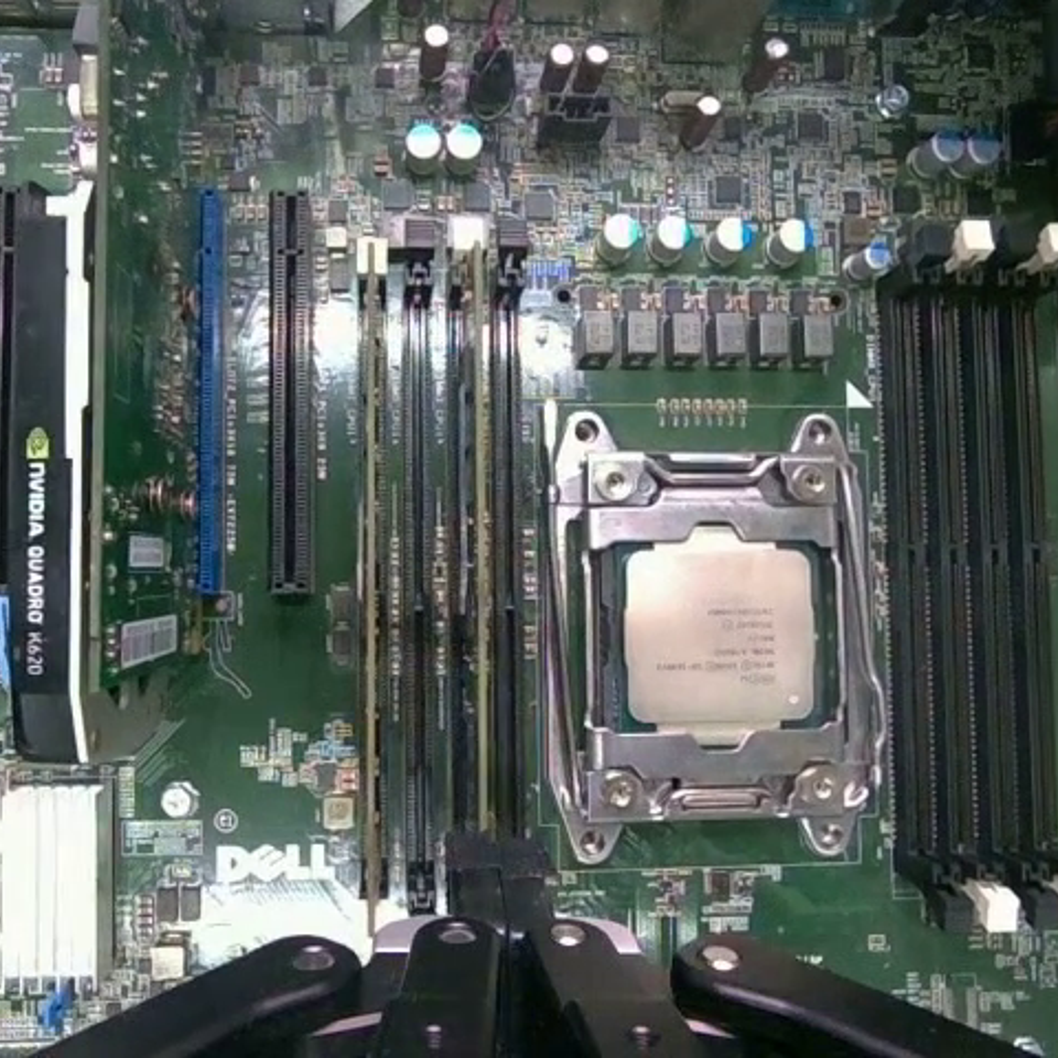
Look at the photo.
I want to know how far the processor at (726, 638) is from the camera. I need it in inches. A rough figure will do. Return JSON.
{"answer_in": 8}

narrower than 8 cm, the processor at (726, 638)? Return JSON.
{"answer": true}

